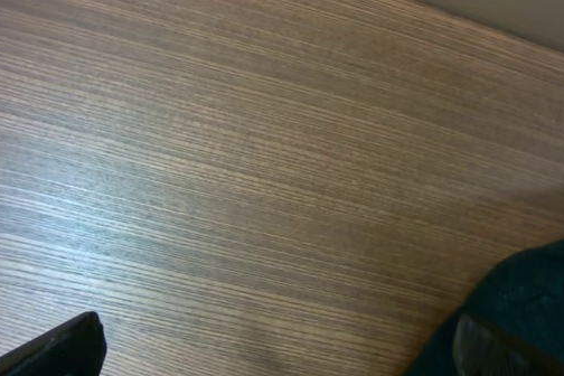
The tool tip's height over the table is 12.1 cm.
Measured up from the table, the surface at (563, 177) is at 0.0 cm.
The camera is 22.1 cm above the table.
